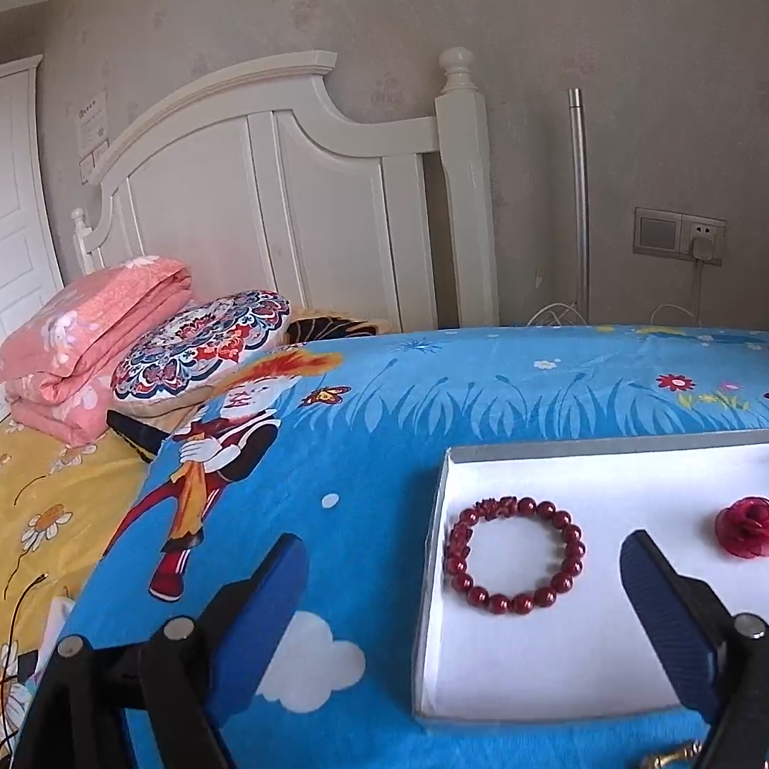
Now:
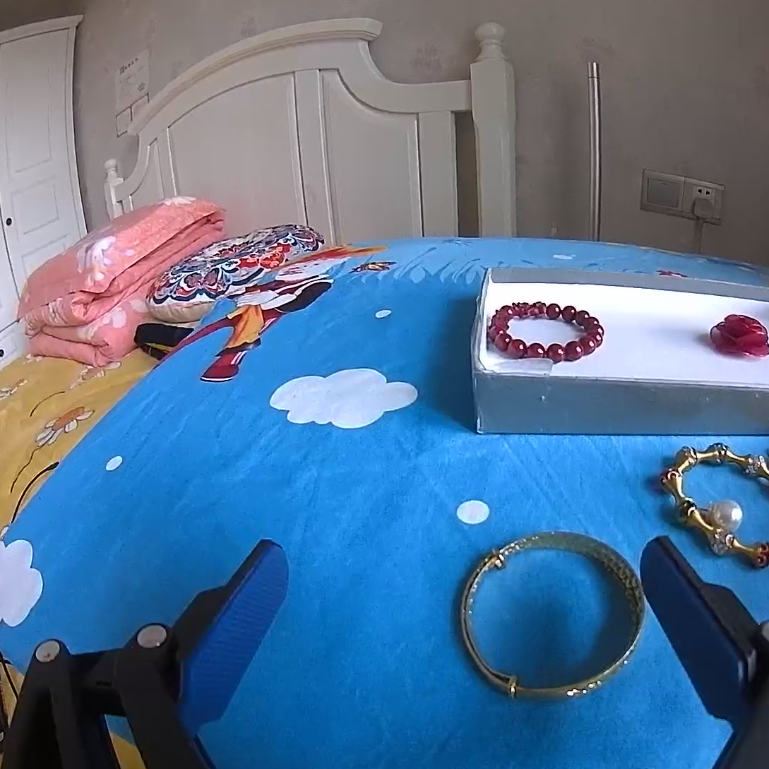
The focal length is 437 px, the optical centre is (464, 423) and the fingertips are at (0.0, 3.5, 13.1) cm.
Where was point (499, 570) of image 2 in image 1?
out of view
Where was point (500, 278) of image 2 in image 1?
[462, 457]
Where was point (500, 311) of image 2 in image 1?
[460, 522]
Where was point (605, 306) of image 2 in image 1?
[589, 494]
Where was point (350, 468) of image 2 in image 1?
out of view
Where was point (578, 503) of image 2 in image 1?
out of view
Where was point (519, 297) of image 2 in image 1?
[484, 490]
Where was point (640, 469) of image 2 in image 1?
out of view
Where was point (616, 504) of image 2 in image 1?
out of view
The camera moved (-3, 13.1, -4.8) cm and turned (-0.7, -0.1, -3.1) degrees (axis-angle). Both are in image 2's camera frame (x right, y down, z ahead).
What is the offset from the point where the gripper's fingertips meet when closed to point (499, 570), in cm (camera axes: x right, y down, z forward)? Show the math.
Match in image 1: out of view, so can't triangulate
Estimated depth ≈ 14.6 cm
Right of the camera ≈ 1.2 cm
Down from the camera ≈ 5.1 cm
Offset = (right, down, depth) - fingertips = (1.2, 5.1, 14.6) - (0.0, 3.5, 13.1) = (1.2, 1.6, 1.5) cm
If I closed now, would that point be between the fingertips? no
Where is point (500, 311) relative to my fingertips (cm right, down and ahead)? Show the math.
Match in image 1: (460, 522)
Lens distortion: small
With the camera's turn undone = (460, 522) rotated by (0.7, 0.1, 3.1) degrees = (456, 516)
Parallax in y = 516 - 311 = 205 px
Pixels from centre = 516 - 423 = 93 px
Depth = (focal length * move down - pixels from centre * move ahead) / parallax = (437 * 13.1 - 93 * (-4.8)) / 205 = (5724.7 - (-446.4)) / 205 = 6171.1 / 205 = 30.1 cm
Right of the camera ≈ 2.5 cm
Down from the camera ≈ -7.9 cm
Offset = (right, down, depth) - fingertips = (2.5, -7.9, 30.1) - (0.0, 3.5, 13.1) = (2.5, -11.4, 17.0) cm
If I closed now, would that point be between the fingertips? no
